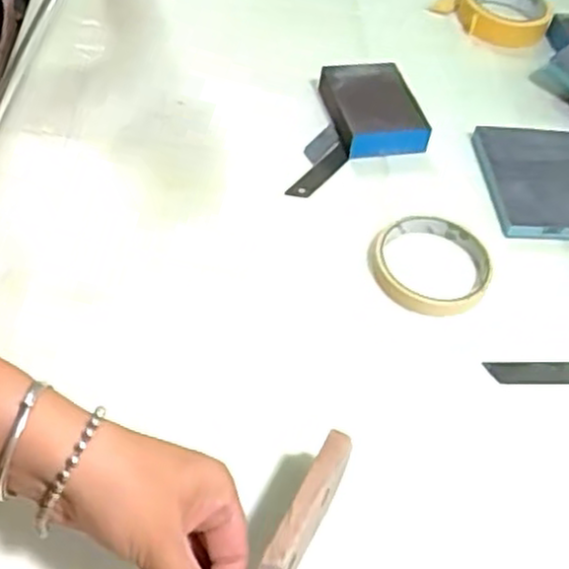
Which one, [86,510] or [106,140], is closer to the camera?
[86,510]

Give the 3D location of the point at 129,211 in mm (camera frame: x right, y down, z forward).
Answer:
(-117, -55, 568)

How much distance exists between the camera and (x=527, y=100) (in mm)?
721

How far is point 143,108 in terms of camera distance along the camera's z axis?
647mm

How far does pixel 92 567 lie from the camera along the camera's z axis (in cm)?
39.6

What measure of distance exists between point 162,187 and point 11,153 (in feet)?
0.400

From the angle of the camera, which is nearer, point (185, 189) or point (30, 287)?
point (30, 287)

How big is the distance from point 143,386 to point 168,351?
1.13 inches

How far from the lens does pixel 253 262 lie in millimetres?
548

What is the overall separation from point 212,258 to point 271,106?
7.49 inches

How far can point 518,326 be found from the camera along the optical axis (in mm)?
547

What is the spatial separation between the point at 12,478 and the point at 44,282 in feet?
0.718

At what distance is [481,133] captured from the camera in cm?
62.9

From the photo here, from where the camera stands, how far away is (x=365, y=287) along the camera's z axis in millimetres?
531

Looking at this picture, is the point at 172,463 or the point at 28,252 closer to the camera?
the point at 172,463

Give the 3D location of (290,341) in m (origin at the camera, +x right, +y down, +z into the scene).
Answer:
(0.004, 0.040, 0.526)

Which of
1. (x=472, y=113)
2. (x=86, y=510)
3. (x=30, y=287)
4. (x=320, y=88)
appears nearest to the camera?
(x=86, y=510)

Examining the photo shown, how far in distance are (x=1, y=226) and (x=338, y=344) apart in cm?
25.4

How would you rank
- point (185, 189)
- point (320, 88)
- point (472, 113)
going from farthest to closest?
point (472, 113)
point (320, 88)
point (185, 189)

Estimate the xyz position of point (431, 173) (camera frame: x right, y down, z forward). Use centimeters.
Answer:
(11.9, -9.0, 61.3)

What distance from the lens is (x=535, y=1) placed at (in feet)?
2.541

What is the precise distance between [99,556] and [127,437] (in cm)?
11.4

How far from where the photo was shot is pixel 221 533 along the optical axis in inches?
13.55
